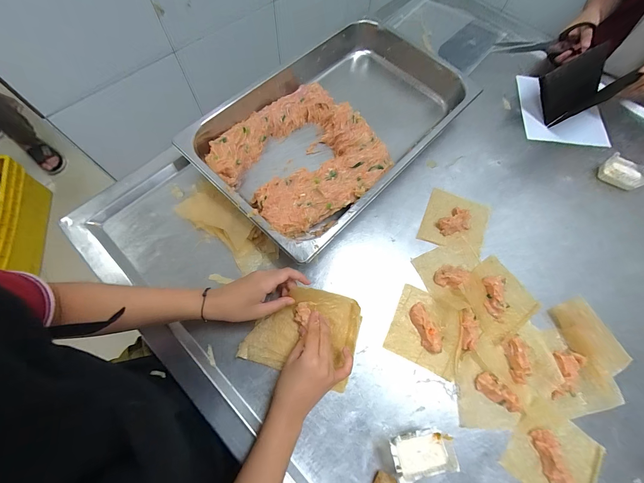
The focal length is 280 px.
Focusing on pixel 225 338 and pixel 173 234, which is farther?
pixel 173 234

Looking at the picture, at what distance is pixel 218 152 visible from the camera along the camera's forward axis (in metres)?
0.510

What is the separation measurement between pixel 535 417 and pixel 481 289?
0.192 metres

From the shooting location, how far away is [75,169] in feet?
5.308

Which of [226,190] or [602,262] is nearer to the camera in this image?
[226,190]

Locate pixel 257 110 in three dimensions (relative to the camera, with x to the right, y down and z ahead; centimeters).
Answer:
(-13.0, -26.3, 56.4)

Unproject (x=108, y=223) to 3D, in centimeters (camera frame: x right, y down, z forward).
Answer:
(-37.4, -3.1, 49.2)

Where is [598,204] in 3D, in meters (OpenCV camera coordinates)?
(0.538, -0.072, 0.545)

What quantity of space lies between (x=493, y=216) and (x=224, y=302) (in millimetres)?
500

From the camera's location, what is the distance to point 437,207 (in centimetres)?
53.7

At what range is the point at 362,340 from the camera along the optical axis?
442 millimetres

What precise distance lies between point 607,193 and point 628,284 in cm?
18.5

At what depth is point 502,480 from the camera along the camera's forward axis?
1.261ft

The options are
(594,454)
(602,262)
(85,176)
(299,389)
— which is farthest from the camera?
(85,176)

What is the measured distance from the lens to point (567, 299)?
481 mm

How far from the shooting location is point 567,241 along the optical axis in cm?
51.7

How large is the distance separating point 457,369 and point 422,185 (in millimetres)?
329

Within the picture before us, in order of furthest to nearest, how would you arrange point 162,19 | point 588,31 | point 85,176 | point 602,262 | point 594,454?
point 85,176, point 162,19, point 588,31, point 602,262, point 594,454

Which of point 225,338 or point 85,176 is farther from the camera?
point 85,176

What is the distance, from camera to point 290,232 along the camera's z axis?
1.557 ft

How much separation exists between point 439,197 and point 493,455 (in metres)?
0.415

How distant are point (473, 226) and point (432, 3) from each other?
24.86 inches

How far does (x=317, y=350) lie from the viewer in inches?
14.78
